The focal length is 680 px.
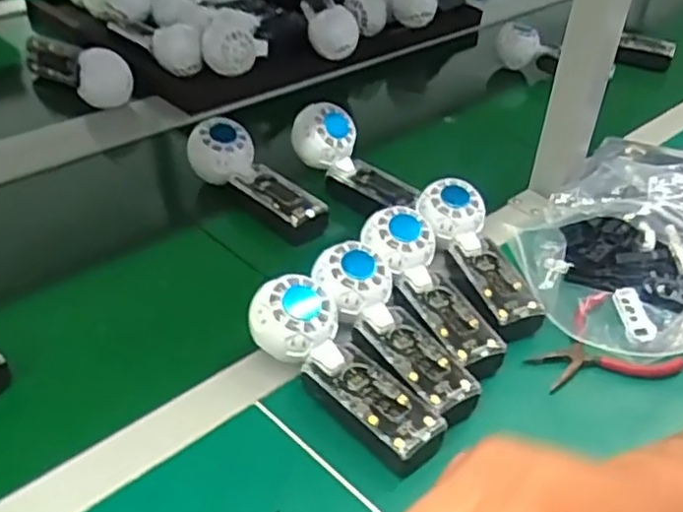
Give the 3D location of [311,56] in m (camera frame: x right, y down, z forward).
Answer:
(-0.037, -0.261, 0.944)

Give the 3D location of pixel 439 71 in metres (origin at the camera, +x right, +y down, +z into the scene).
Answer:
(0.161, -0.293, 1.125)

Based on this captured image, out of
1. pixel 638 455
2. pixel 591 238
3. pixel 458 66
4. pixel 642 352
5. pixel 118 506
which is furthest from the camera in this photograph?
pixel 458 66

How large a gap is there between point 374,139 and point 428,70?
0.452ft

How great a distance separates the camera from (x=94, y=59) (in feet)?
2.752

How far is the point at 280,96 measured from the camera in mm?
945

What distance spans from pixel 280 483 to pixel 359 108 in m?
0.756

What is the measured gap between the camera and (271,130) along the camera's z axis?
100.0 cm

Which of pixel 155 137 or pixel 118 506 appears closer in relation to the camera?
pixel 118 506

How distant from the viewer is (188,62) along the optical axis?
890 millimetres

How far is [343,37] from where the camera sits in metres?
0.919

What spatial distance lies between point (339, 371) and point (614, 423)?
8.26 inches

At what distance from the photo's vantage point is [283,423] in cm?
47.8

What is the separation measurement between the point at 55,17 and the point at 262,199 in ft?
1.950

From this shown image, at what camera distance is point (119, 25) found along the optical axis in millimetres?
978

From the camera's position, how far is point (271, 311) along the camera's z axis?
0.483 m

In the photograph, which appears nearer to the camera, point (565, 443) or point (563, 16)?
point (565, 443)

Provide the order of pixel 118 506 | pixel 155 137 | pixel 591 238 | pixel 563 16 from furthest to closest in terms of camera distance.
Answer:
pixel 563 16
pixel 155 137
pixel 591 238
pixel 118 506

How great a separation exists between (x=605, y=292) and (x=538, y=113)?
1.500ft

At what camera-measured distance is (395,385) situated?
1.559ft

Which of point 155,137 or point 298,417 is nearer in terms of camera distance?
point 298,417

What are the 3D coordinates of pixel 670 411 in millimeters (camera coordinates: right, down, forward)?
(255, 120, 499)

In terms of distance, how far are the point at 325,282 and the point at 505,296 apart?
151 mm
